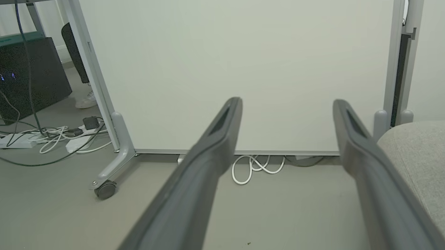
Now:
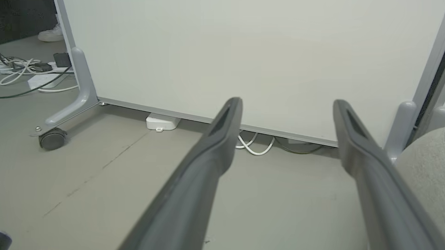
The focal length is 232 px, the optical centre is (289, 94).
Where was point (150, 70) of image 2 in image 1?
[178, 120]
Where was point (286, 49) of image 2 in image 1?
[282, 88]
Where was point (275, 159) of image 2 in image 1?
[287, 175]
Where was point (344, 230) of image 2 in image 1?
[350, 218]
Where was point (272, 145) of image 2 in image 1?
[284, 163]
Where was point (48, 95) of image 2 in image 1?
[86, 155]
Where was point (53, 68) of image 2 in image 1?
[84, 131]
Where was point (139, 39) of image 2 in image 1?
[167, 98]
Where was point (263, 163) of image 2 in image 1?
[278, 180]
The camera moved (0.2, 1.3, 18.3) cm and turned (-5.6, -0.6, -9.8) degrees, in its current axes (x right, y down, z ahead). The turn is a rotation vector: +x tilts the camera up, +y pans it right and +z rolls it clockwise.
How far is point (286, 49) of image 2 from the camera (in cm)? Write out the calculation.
Match in image 1: (282, 88)
Lens distortion: small
Corrected for the turn = (282, 88) rotated by (5.6, 0.6, 9.8) degrees = (287, 64)
Disparity in y = 64 - 49 = 15 px
Pixels from centre = 64 - 94 = -30 px
Depth = (focal length · move down - pixels from centre · move ahead) / disparity = (232 · 1.3 - (-30) · 18.3) / 15 = (301.6 - (-549)) / 15 = 850.6 / 15 = 56.7 cm
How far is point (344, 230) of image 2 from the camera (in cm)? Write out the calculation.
Match in image 1: (350, 218)
Lens distortion: small
Corrected for the turn = (350, 218) rotated by (5.6, 0.6, 9.8) degrees = (330, 199)
Disparity in y = 199 - 230 = -31 px
Pixels from centre = 199 - 94 = 105 px
Depth = (focal length · move down - pixels from centre · move ahead) / disparity = (232 · 1.3 - 105 · 18.3) / (-31) = (301.6 - 1921.5) / (-31) = -1619.9 / (-31) = 52.3 cm
